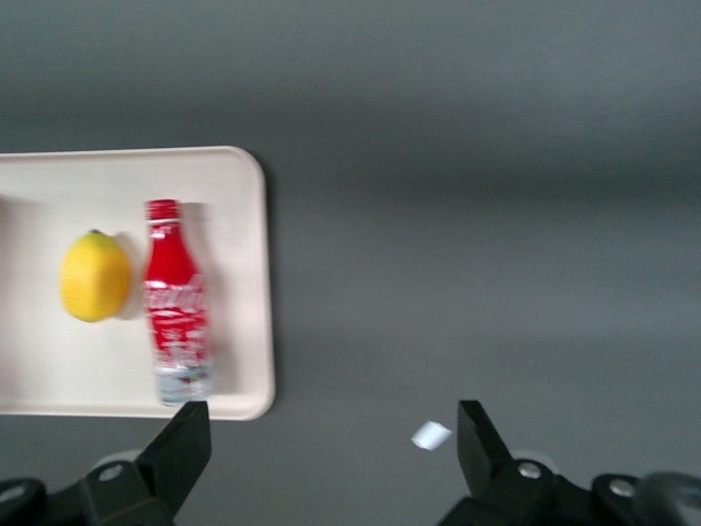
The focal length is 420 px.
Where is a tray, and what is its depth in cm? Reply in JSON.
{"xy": [64, 366], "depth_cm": 43.8}
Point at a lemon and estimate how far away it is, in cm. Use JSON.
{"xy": [95, 271], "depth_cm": 37.9}
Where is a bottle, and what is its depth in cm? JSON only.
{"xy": [173, 284], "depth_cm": 37.4}
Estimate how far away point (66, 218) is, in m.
0.422
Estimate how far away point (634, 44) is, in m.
0.373
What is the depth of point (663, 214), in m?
0.384
